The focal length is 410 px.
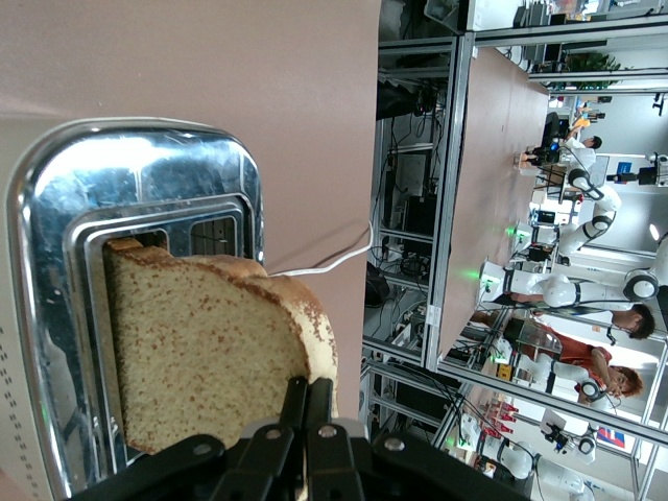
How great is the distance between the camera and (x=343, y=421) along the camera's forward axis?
0.132 meters

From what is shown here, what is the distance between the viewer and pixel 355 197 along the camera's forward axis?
2.514 ft

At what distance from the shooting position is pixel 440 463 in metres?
0.100

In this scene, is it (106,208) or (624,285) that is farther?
(624,285)

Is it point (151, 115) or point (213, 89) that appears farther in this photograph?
point (213, 89)

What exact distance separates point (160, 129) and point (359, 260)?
63.6 cm

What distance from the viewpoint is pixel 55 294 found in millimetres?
178

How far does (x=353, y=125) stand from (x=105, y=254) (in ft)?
1.908

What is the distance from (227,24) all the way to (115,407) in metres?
0.411

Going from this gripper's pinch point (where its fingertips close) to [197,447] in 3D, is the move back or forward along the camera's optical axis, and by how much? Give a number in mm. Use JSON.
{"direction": "back", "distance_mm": 56}

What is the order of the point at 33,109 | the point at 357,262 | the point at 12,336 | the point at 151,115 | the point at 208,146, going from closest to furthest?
the point at 12,336 → the point at 208,146 → the point at 33,109 → the point at 151,115 → the point at 357,262

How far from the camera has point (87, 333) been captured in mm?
191

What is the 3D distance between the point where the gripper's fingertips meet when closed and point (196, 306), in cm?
6.2

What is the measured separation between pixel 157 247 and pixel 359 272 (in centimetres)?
64.6

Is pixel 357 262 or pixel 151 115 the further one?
pixel 357 262

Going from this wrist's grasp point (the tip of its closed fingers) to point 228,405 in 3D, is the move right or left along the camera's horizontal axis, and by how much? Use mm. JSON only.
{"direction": "left", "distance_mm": 36}

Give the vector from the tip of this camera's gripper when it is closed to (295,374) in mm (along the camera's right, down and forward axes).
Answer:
(-5, -13, -10)

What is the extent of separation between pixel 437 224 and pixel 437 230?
0.060 ft

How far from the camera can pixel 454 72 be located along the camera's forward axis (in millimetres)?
1254

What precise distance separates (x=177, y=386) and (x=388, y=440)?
0.118 metres

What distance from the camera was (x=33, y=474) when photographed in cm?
20.2

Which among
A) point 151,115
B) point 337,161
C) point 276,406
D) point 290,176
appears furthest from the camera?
point 337,161

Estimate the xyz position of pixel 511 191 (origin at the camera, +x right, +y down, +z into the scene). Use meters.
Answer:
(0.998, -0.345, 2.290)

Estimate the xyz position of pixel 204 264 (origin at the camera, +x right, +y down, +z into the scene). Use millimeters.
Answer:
(-56, 5, 170)

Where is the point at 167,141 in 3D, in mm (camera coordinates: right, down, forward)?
(-89, -58, 211)

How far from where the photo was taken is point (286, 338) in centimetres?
15.3

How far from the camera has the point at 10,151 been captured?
171 mm
